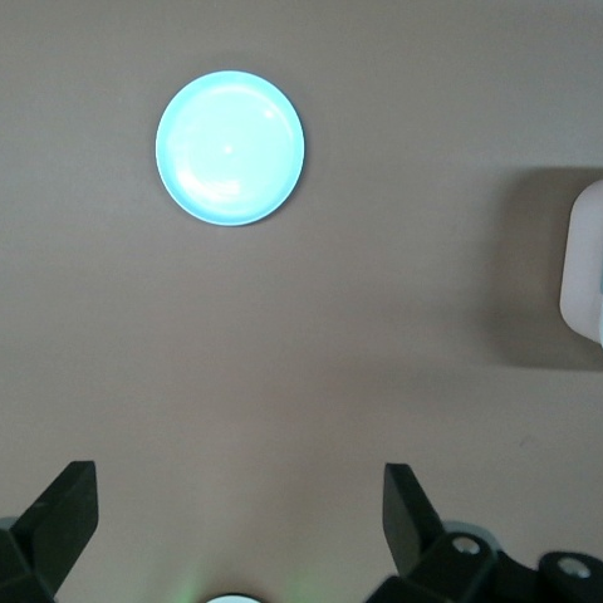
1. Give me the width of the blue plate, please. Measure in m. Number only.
0.189
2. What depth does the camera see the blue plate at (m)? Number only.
0.617
